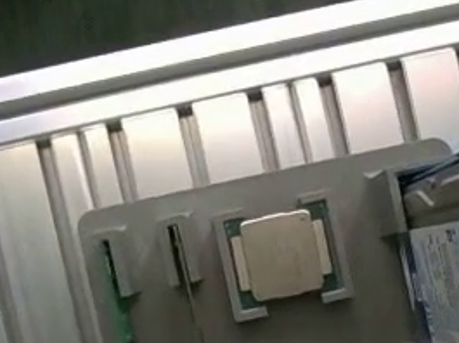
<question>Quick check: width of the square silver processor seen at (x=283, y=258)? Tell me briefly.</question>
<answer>Just about 47 millimetres.</answer>
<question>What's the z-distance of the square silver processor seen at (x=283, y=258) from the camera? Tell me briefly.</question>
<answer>The camera is 358 millimetres from the square silver processor seen at (x=283, y=258).</answer>
